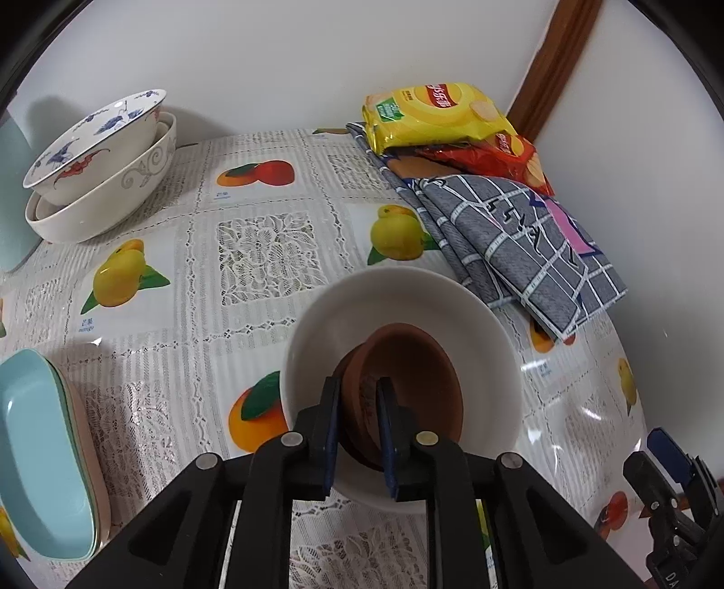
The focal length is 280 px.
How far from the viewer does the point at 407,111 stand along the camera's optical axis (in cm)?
25.5

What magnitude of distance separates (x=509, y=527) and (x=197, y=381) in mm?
172

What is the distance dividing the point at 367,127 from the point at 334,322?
0.909 ft

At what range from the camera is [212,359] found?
6.24 inches

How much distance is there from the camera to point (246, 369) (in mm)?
161

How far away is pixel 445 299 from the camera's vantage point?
0.500 ft

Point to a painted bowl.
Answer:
[91, 141]

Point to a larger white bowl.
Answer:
(113, 200)

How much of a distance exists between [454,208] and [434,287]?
0.336 ft

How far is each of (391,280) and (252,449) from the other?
0.124 m

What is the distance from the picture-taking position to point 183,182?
232 millimetres

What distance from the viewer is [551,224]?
0.852ft

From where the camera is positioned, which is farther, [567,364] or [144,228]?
[567,364]

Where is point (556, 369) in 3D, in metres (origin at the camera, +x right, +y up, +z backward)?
(0.187, -0.051, -0.209)

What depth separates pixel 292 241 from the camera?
8.40 inches

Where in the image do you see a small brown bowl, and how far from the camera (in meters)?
(412,367), 0.134 meters

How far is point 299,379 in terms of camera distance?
0.117 metres

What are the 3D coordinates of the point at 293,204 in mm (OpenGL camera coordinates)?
(-58, 101, -234)

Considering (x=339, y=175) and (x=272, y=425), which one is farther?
(x=339, y=175)

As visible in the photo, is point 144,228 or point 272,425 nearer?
point 272,425
